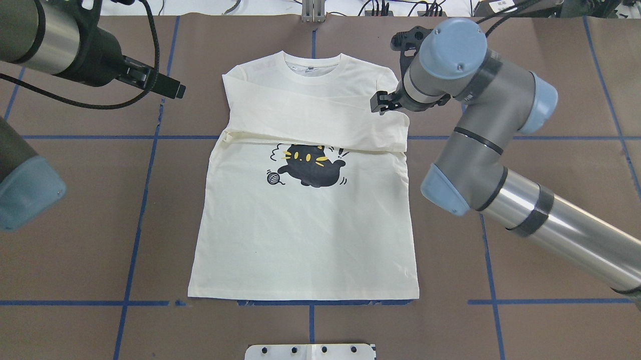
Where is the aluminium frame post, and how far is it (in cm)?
(313, 11), 99.1 cm
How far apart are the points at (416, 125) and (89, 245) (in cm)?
83.4
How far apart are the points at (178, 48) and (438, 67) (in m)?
0.798
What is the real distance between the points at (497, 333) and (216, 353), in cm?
58.6
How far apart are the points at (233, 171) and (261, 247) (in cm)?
20.2
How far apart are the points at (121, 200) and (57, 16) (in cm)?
54.6
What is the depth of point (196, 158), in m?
0.874
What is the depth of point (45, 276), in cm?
76.5
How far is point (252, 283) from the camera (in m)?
0.767
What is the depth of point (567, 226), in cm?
46.7
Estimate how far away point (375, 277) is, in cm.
77.5
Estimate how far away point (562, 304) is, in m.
0.761
